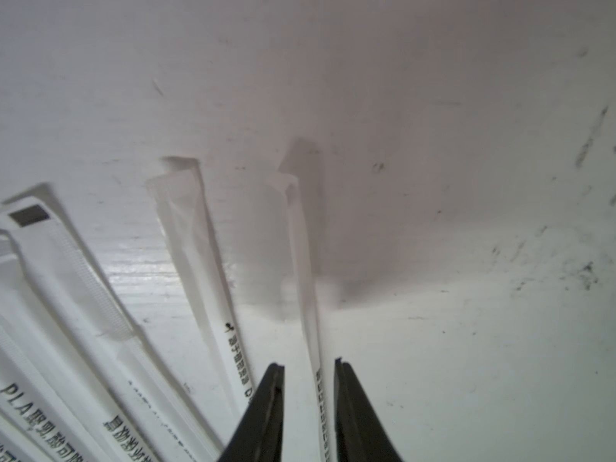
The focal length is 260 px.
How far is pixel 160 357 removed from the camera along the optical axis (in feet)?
0.36

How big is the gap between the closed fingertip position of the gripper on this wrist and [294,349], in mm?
25

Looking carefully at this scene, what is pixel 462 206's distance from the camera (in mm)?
103

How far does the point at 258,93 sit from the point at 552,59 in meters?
0.10

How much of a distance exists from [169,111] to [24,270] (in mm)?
72

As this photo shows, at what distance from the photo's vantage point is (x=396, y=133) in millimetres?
88

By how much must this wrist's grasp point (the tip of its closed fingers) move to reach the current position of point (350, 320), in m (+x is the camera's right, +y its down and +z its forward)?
(0.019, -0.012, 0.022)

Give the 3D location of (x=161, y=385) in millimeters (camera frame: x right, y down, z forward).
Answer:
(-66, 64, 116)

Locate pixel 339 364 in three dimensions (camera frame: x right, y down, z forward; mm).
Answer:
(11, 44, 92)

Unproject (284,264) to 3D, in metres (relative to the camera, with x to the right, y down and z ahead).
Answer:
(-0.009, 0.012, 0.101)

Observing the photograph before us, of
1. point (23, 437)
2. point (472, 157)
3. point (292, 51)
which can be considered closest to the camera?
point (292, 51)

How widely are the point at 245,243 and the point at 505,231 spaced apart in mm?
108

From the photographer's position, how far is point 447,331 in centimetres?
13.0

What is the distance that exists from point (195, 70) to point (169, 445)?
0.528ft

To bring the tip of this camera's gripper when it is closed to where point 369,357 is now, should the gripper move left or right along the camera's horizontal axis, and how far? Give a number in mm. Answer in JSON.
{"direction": "right", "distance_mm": 30}

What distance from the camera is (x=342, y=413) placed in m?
0.07

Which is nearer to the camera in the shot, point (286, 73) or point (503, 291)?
point (286, 73)

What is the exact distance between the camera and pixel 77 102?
0.07 m

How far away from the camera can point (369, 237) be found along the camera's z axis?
10.2cm

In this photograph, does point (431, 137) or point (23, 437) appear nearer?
point (431, 137)

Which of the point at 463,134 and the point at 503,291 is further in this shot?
the point at 503,291

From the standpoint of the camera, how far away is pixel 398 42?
77mm

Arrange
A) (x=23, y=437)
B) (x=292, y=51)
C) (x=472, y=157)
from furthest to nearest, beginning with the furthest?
(x=23, y=437)
(x=472, y=157)
(x=292, y=51)

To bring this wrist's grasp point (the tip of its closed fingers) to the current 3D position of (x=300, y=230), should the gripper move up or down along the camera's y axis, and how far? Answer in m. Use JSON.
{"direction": "up", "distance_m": 0.050}

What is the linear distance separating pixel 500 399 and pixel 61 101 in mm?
243

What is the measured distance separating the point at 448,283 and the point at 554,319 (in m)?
0.07

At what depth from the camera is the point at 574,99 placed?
0.09 meters
